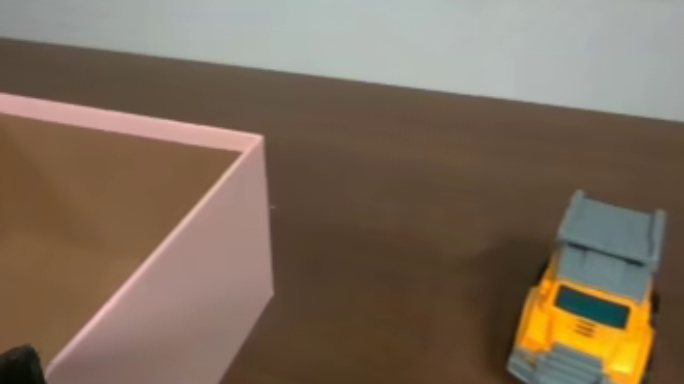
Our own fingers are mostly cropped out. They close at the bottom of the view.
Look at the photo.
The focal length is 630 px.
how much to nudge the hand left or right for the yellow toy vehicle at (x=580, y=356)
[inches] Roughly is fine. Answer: Roughly 4in right.
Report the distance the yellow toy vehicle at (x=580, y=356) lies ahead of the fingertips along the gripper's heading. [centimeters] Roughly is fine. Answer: Close to 14cm.
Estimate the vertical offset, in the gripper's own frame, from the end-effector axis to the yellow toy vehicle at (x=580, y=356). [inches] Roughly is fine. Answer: Go 5in down.
